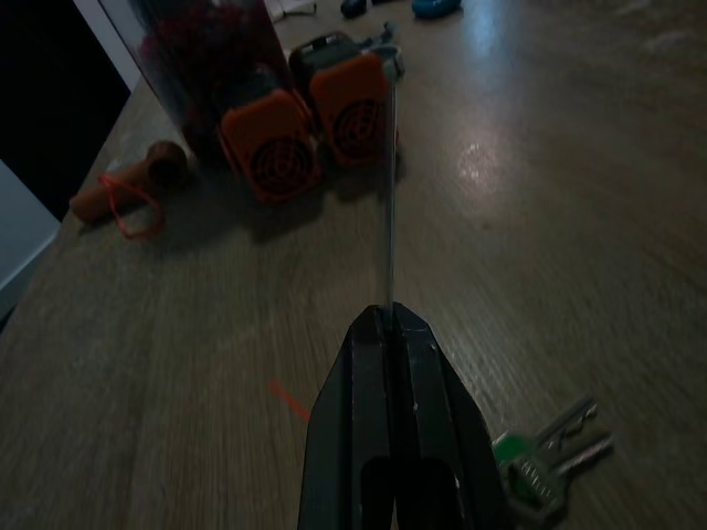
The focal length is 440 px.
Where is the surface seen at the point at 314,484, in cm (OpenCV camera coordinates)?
(-0.6, 3.1, 6.3)

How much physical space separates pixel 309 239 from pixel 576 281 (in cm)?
15.8

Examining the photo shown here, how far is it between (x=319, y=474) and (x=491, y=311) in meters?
0.156

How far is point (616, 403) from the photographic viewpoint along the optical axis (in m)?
0.154

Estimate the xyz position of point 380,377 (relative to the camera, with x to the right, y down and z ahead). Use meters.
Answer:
(0.005, 0.019, 0.076)

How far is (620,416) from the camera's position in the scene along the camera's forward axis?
5.93 inches

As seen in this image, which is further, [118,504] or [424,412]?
[118,504]

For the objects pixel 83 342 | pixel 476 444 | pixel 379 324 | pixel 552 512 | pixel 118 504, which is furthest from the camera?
pixel 83 342

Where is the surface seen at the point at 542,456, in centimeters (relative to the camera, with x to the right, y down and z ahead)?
(6.4, 6.4, 14.9)

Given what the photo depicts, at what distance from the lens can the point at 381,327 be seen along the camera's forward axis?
0.302 ft

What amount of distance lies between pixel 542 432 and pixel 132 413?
0.197 metres

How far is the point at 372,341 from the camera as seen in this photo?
0.281 ft

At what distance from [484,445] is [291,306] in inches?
7.41

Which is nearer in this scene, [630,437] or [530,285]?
[630,437]

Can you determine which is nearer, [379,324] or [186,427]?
[379,324]

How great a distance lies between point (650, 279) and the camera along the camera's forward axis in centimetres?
18.7

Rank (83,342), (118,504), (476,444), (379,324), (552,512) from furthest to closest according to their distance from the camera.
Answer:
1. (83,342)
2. (118,504)
3. (552,512)
4. (379,324)
5. (476,444)

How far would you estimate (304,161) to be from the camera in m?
0.318

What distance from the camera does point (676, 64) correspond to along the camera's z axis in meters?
0.302

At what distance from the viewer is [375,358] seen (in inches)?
3.18

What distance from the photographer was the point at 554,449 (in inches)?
5.88

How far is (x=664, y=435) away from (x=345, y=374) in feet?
0.411
